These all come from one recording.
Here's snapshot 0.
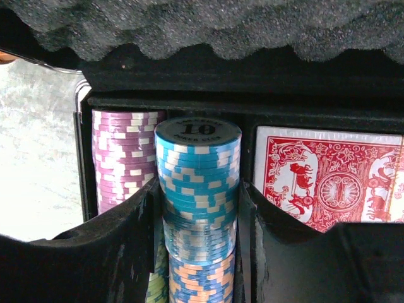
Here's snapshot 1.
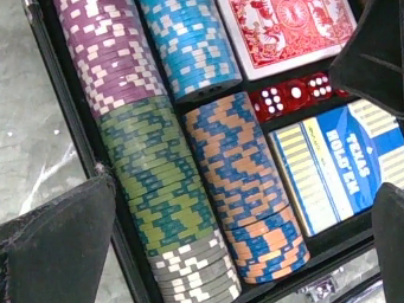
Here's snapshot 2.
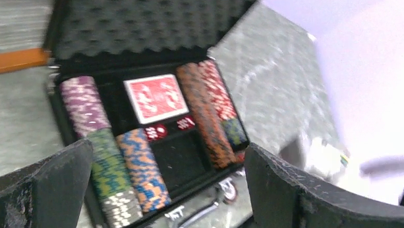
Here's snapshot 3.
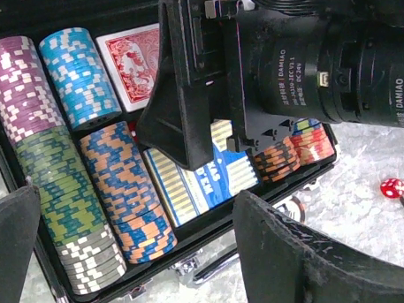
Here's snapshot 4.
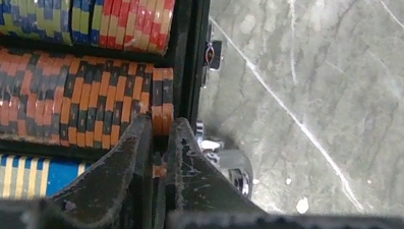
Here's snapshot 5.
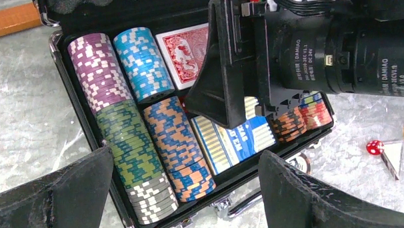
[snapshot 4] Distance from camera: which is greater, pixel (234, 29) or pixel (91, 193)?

Pixel (234, 29) is the farther one.

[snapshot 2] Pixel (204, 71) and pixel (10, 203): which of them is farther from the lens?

I think pixel (204, 71).

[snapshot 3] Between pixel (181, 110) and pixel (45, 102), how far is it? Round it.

Roughly 0.10 metres.

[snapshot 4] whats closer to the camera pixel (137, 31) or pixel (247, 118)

Pretty sure it's pixel (137, 31).

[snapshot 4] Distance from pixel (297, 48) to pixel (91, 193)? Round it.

It comes to 0.17 metres.

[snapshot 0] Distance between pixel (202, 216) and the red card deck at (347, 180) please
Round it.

~0.08 metres

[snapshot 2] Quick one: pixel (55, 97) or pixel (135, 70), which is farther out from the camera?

The farther one is pixel (135, 70).

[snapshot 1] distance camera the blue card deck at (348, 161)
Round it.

About 0.31 metres from the camera.

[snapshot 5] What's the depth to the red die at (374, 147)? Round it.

0.45 metres from the camera.

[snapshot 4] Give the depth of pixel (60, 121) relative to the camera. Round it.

0.17 metres, roughly.

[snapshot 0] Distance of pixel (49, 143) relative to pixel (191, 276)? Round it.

Somewhere around 0.15 metres.

